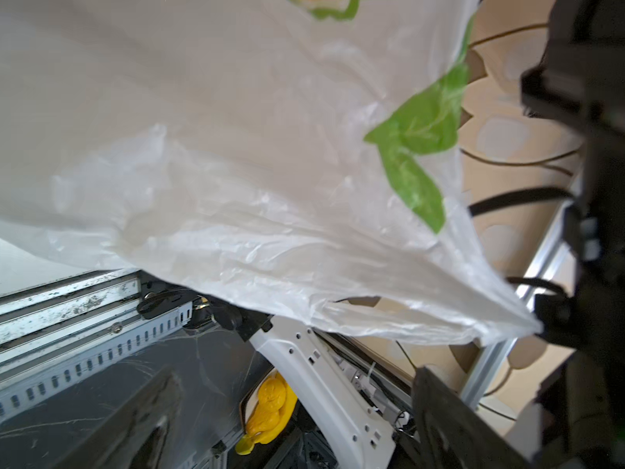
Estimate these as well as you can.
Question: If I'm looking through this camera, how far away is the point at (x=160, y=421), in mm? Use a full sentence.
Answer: The point at (x=160, y=421) sits 77mm from the camera.

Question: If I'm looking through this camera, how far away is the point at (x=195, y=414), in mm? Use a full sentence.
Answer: The point at (x=195, y=414) sits 502mm from the camera.

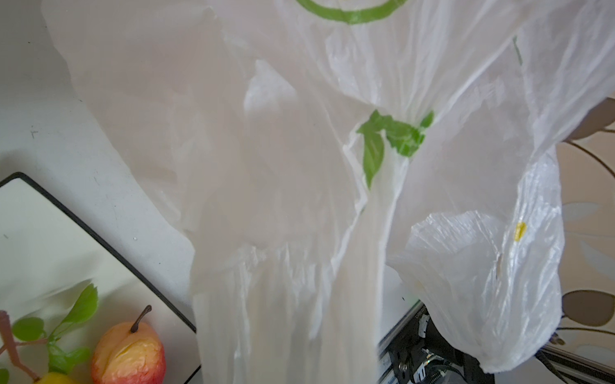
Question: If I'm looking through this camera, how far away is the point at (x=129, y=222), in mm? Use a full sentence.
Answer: The point at (x=129, y=222) sits 244mm from the camera.

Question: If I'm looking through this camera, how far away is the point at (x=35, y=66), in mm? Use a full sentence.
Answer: The point at (x=35, y=66) sits 203mm from the camera.

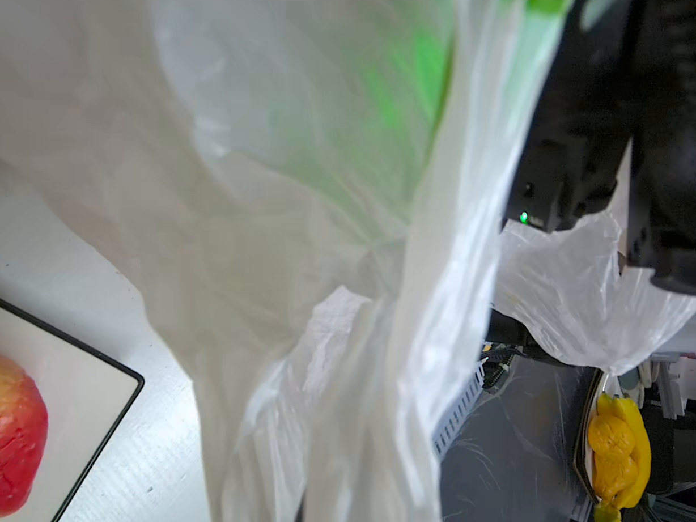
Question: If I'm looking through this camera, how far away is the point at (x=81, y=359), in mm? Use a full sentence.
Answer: The point at (x=81, y=359) sits 211mm from the camera.

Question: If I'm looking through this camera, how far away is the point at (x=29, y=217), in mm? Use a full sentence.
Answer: The point at (x=29, y=217) sits 205mm from the camera.

